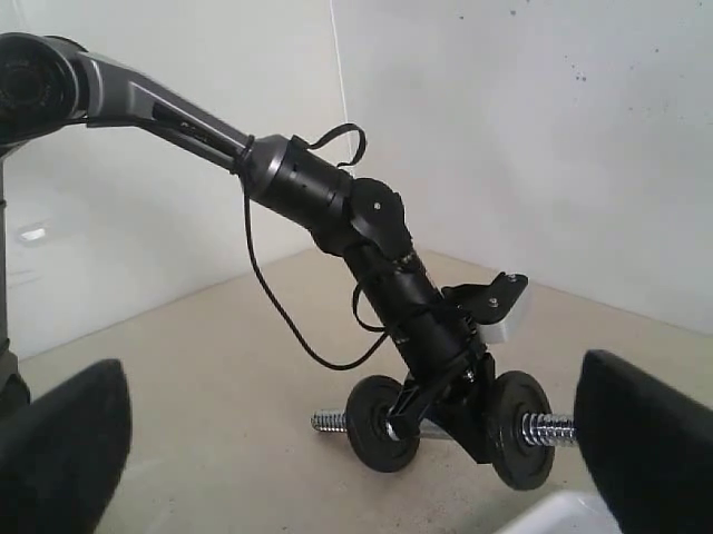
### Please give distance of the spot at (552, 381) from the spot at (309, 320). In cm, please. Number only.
35.9

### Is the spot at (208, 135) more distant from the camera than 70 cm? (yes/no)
No.

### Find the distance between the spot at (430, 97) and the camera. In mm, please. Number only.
941

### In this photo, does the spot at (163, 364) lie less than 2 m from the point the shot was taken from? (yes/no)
Yes.

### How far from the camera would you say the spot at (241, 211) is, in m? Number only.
1.010

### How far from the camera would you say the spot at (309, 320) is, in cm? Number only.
84.0

